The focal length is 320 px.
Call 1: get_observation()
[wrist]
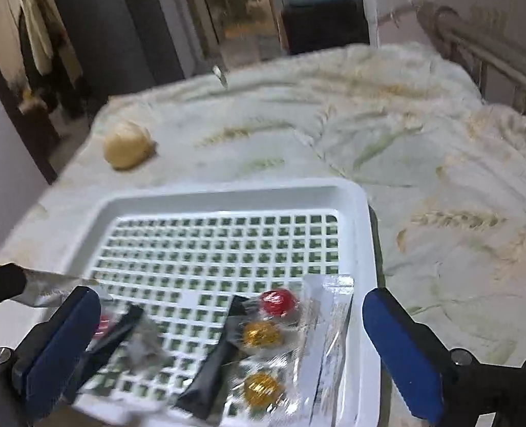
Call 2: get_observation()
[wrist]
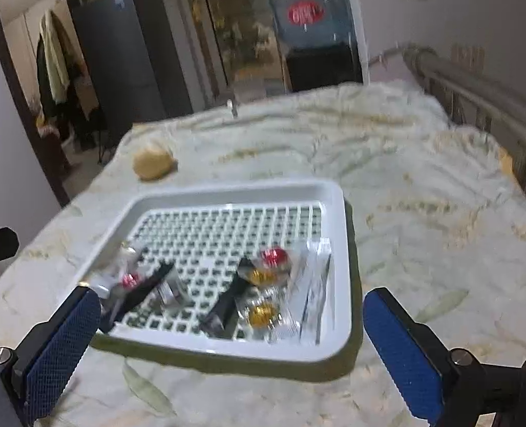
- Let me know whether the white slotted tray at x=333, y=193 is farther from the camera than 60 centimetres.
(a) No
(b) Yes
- a
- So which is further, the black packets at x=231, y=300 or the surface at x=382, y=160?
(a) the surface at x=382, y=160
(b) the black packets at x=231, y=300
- a
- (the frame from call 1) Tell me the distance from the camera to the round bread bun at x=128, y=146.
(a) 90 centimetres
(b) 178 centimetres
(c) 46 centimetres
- c
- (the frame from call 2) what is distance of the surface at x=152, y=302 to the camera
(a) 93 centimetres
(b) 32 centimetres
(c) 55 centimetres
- b
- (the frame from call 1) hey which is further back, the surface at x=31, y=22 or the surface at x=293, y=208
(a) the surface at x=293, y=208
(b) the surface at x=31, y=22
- b
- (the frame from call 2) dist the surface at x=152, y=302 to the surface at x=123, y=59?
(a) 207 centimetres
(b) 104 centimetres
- a
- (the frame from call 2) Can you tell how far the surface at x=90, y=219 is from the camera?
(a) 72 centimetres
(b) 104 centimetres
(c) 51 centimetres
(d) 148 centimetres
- c
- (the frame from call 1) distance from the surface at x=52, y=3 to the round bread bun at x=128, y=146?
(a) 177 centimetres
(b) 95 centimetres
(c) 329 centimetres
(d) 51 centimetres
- c
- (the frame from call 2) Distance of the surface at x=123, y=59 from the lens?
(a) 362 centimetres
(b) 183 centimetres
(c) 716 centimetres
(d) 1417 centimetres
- b
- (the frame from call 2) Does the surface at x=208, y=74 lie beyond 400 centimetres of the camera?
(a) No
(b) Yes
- a
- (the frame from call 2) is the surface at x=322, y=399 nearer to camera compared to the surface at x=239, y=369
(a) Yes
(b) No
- a
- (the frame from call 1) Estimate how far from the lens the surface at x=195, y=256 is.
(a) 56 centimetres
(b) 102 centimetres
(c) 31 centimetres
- c
